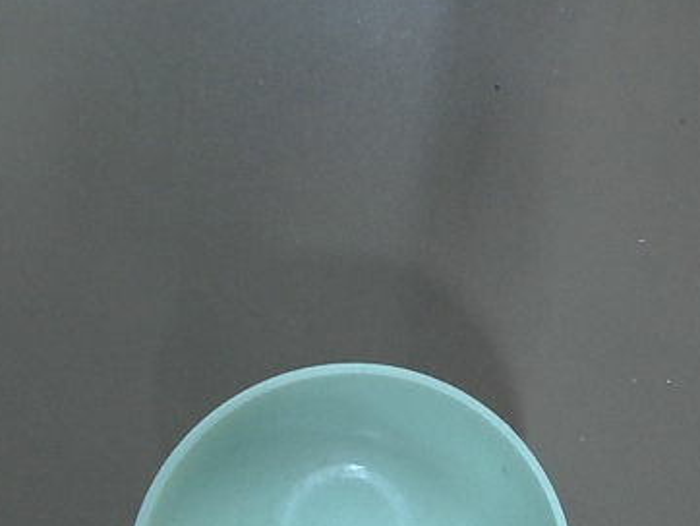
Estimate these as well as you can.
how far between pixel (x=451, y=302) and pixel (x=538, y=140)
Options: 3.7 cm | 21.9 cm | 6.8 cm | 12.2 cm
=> 6.8 cm
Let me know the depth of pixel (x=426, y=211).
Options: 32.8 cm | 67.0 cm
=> 32.8 cm
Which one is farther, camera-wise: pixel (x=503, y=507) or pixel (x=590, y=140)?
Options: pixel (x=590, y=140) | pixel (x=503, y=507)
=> pixel (x=590, y=140)
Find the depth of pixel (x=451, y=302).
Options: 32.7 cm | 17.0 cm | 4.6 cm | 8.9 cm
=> 32.7 cm
